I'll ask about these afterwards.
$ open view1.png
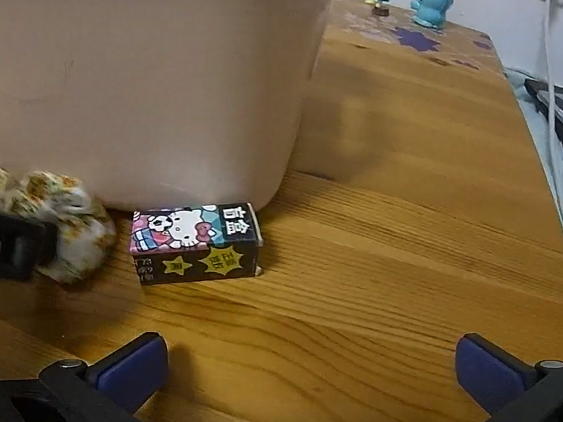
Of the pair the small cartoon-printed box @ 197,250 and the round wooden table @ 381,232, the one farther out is the round wooden table.
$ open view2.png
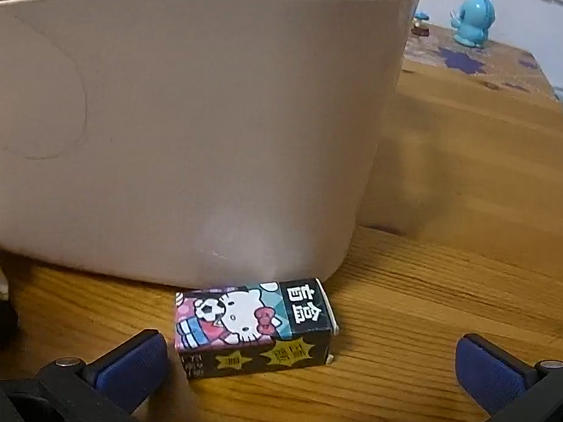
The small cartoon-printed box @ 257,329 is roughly 3.0 cm across.
